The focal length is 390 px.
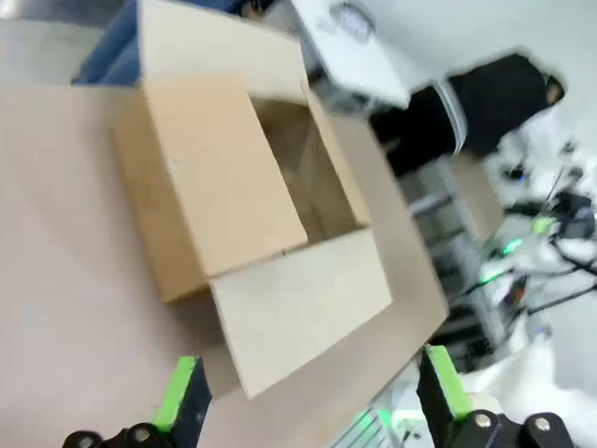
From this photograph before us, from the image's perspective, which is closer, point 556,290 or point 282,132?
point 282,132

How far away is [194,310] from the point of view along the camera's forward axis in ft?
1.524

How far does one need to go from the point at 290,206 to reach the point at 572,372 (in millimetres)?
3506

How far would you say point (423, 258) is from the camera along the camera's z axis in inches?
39.55

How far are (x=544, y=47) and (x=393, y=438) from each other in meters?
3.002

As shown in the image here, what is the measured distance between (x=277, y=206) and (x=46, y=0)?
1.769 m

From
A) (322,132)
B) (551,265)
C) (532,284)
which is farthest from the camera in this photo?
(532,284)

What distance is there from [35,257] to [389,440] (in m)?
0.846

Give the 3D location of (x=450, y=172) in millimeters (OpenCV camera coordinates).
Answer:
(747, -262, 1828)

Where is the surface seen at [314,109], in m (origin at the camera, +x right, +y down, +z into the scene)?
(0.027, -0.187, 0.622)

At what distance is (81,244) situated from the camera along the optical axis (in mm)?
390

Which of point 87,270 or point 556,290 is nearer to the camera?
point 87,270

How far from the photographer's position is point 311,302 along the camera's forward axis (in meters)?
0.486

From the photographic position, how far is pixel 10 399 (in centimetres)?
27.1

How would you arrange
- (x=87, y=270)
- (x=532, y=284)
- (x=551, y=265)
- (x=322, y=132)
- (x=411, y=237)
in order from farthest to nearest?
(x=532, y=284)
(x=551, y=265)
(x=411, y=237)
(x=322, y=132)
(x=87, y=270)

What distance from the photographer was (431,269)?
101.7 cm

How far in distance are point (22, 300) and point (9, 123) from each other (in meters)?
0.213

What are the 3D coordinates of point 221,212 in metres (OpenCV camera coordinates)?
(-0.081, -0.013, 0.407)

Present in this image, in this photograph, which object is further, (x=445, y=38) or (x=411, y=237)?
(x=445, y=38)

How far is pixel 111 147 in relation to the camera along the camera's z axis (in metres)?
0.465

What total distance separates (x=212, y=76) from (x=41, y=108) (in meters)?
0.223

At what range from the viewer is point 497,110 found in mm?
1476

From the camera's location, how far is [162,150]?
39.8cm
